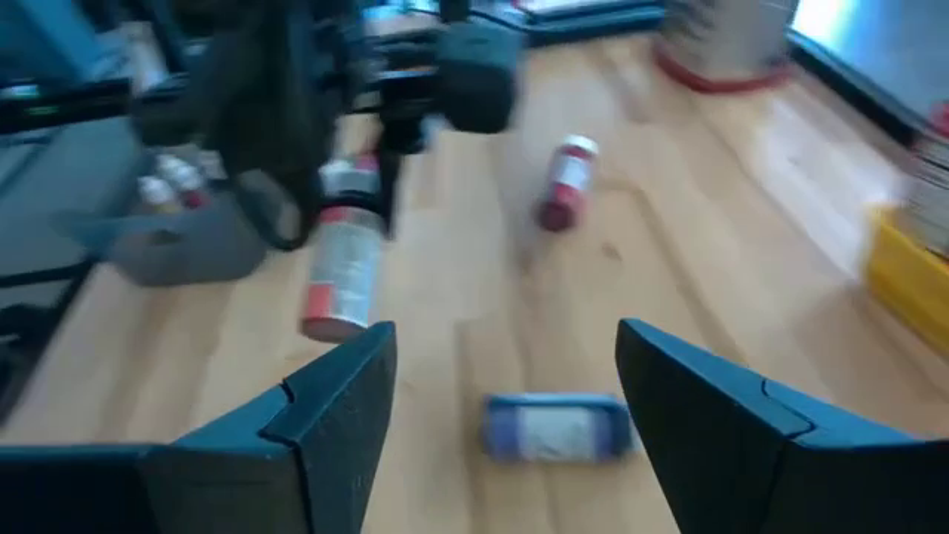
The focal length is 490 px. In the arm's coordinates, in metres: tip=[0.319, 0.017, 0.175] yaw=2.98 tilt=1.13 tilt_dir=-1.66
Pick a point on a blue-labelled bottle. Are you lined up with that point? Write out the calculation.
Blue-labelled bottle: at (559, 427)
Going straight down, the gripper lands: below the image
Error right in the image ≈ 0.011 m
Error up in the image ≈ 0.051 m
Image right, in the arm's axes = (cos(yaw), sin(yaw)) = (cos(2.98), sin(2.98)) = (-0.987, 0.161)
Image up, in the arm's axes = (-sin(yaw), cos(yaw)) = (-0.161, -0.987)
Move = error right · image right + error up · image up = 0.011 · (-0.987, 0.161) + 0.051 · (-0.161, -0.987) = (-0.019, -0.049) m
Target = tip + move = (0.319, 0.017) + (-0.019, -0.049) = (0.300, -0.032) m
Distance to move = √((-0.019)² + (-0.049)²) = 0.053 m
Lined up (within 0.02 m)? 0.053 ≥ 0.02, so no
